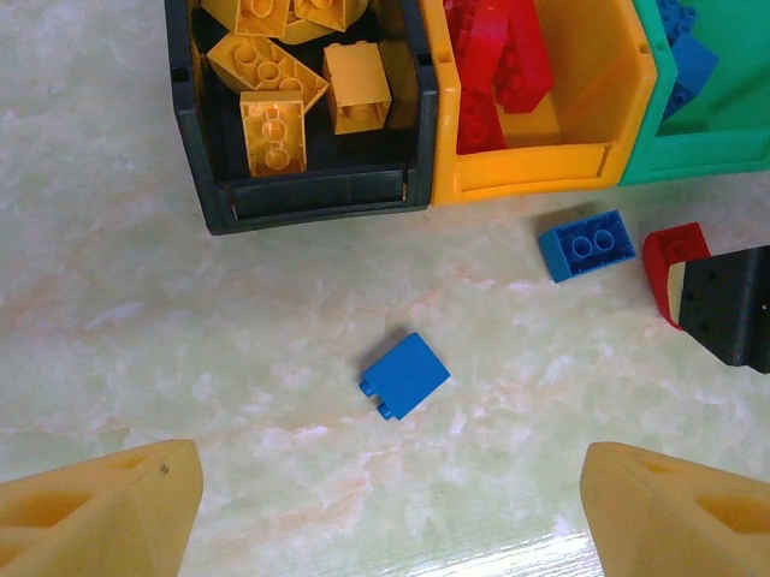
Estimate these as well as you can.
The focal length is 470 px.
Query: Work out the camera-relative left/right, up/down and forward/back move that takes the orange bin seen at 560,132 to the spot where the blue lego seen at 410,372 is.
Result: 0.105 m left, 0.152 m down and 0.061 m back
Query: Please indicate whether the robot's gripper is to the left or right of the red lego seen at 675,245 in the image.
Result: left
Query: Tell me whether the blue lego seen at 410,372 needs to go down or up in the image to reach the red lego seen at 675,245.
Result: up
